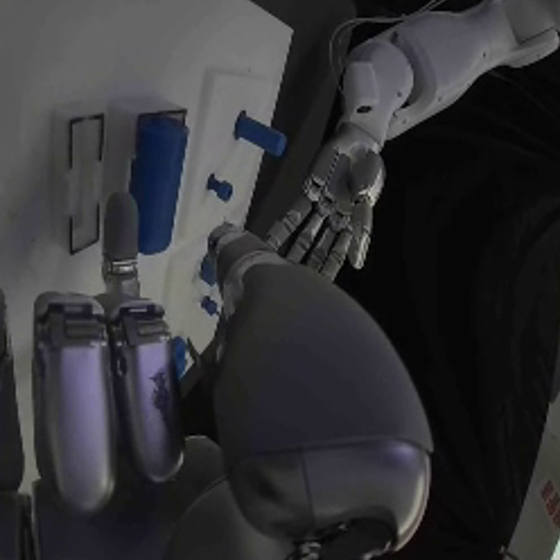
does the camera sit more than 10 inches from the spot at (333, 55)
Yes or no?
Yes
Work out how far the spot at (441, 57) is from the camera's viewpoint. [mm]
Estimated at 366 millimetres.
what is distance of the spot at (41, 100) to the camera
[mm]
It's 92 millimetres away.
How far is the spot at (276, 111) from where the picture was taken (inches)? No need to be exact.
The camera is 14 inches from the spot at (276, 111).
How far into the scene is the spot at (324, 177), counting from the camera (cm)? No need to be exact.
Roughly 38 centimetres.
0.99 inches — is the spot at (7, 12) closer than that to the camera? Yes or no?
No
